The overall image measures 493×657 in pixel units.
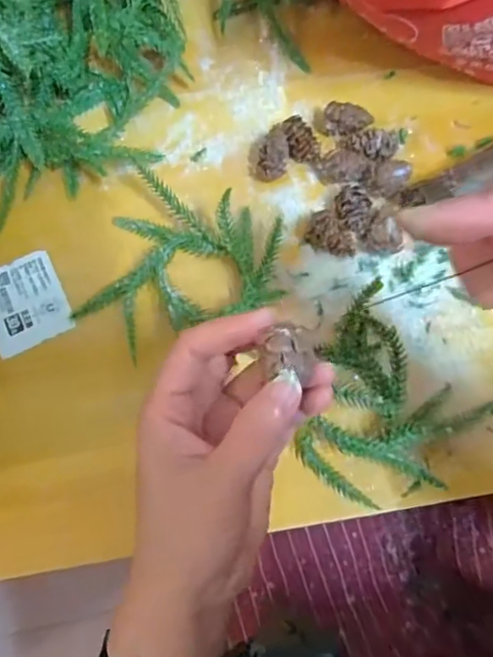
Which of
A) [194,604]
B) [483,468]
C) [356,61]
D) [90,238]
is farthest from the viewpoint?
[356,61]

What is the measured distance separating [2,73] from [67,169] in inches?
2.85

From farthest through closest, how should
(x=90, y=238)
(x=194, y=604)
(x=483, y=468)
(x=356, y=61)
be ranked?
1. (x=356, y=61)
2. (x=90, y=238)
3. (x=483, y=468)
4. (x=194, y=604)

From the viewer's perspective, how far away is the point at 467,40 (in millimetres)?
345

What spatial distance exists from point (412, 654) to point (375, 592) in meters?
0.041

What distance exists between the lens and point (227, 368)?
0.277 metres

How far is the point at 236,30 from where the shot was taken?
0.425 metres

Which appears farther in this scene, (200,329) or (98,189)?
(98,189)

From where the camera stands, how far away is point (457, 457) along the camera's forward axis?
0.342m

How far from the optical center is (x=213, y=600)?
0.814 feet

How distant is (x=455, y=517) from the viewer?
40.0 centimetres

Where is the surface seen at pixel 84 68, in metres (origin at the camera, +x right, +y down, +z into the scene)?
(-0.117, -0.186, 0.390)

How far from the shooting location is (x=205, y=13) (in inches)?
16.83

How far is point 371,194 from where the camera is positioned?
38.3cm

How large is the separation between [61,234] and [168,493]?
0.205 meters

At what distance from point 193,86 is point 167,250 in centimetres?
14.0

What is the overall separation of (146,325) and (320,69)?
0.773ft

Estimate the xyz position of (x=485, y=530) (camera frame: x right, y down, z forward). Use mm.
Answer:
(155, 130, 393)

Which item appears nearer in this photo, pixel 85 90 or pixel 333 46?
pixel 85 90

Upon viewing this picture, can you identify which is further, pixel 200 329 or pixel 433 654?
pixel 433 654

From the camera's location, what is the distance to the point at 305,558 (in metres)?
0.366

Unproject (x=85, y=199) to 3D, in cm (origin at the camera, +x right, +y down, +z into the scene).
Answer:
(-10.9, -8.7, 37.7)

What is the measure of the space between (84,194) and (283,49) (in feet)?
0.619
